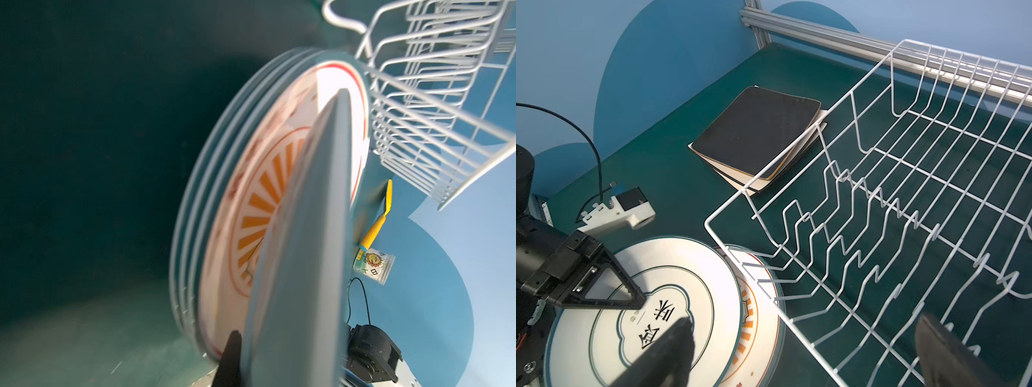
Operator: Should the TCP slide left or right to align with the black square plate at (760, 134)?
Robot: left
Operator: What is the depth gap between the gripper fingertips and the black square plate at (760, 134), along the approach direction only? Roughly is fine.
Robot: 413 mm
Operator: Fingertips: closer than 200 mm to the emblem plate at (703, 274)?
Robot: no
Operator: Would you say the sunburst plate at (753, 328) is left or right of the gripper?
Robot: left
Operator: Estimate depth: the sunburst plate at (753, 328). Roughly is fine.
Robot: 314 mm
